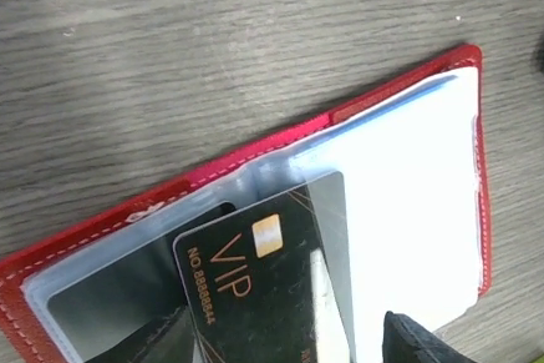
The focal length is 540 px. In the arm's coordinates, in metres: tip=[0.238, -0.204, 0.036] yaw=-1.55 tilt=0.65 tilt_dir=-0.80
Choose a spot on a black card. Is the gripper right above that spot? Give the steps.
Black card: pixel (263, 263)
Spot straight below the gripper: (262, 298)
Offset right in the picture: about 0.000 m
Offset up in the picture: about 0.012 m
Picture right, in the arm's axes = (cos(yaw), sin(yaw)) = (cos(-1.55), sin(-1.55)) = (0.021, -1.000)
Picture up, in the arm's axes = (-sin(yaw), cos(yaw)) = (1.000, 0.021)
Move = offset right * picture right + offset up * picture up = 0.000 * (0.021, -1.000) + 0.012 * (1.000, 0.021) = (0.012, 0.000) m
Goal = tip + move = (0.238, -0.204) + (0.012, 0.000) = (0.250, -0.204) m
Length of the move = sqrt(0.012^2 + 0.000^2) = 0.012 m
Lined up (within 0.02 m)? 0.012 < 0.02, so yes
